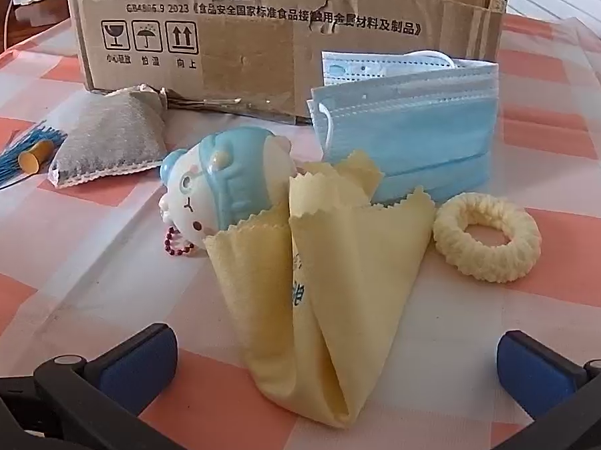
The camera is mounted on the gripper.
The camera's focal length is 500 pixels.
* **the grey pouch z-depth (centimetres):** 22
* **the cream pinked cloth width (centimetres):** 7
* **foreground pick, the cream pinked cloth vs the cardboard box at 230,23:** cream pinked cloth
